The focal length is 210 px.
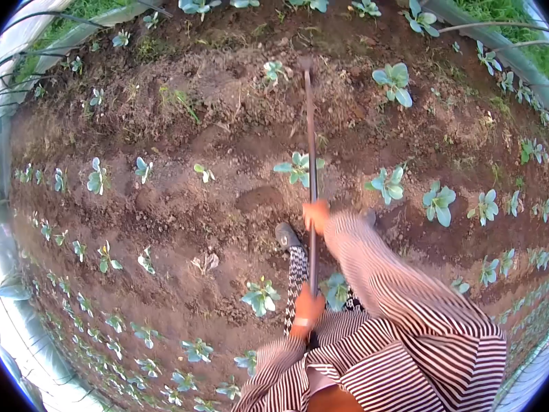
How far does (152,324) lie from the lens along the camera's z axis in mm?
1309

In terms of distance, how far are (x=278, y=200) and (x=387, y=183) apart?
23.07 inches

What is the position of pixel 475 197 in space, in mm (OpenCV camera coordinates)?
(1331, -32, 910)

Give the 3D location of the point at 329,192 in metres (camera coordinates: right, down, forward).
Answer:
(0.285, -0.070, 1.073)

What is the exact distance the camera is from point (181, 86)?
3.319 feet

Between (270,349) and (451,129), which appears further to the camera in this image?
(451,129)

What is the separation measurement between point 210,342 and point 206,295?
38.2cm

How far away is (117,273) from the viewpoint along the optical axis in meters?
1.29

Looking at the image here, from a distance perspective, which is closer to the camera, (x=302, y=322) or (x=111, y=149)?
(x=302, y=322)

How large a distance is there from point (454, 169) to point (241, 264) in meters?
1.49

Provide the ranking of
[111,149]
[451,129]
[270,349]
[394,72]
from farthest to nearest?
[111,149] > [451,129] > [394,72] > [270,349]

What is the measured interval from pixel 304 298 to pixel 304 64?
1094 mm

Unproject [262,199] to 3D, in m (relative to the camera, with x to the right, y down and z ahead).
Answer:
(-0.062, -0.036, 1.134)

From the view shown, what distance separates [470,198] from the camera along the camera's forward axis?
91.7cm

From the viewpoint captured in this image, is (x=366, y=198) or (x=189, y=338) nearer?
(x=366, y=198)

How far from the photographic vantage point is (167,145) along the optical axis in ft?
3.77

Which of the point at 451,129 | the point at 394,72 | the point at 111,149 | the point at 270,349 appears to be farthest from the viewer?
the point at 111,149

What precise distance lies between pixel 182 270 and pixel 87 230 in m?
1.01

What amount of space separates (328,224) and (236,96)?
90.3cm

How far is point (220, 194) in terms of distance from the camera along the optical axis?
3.681 ft

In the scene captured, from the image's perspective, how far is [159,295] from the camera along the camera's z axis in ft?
4.29

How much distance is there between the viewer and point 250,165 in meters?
1.11

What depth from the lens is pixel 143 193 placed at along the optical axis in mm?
1177
